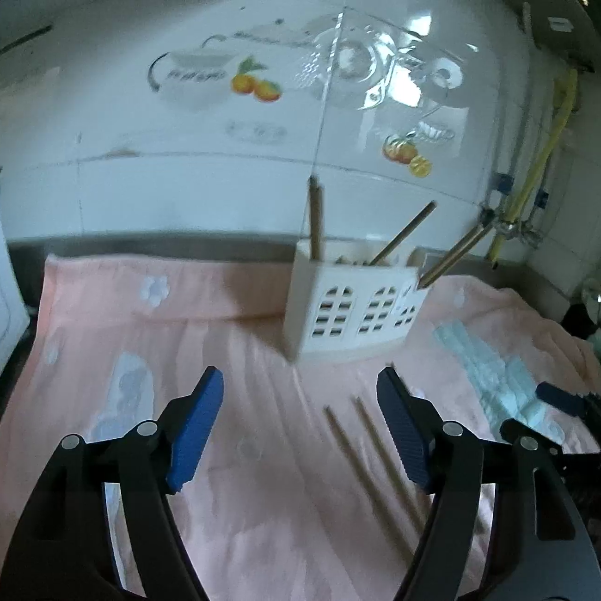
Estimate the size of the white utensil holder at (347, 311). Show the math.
Real size ≈ 15.7 cm
Opposite edges: (355, 359), (356, 240)
Size in pixels = √((356 - 355)² + (359 - 240)²) = 119 px
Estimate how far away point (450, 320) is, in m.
0.52
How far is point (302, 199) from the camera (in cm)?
38.7
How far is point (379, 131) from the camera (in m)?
0.35
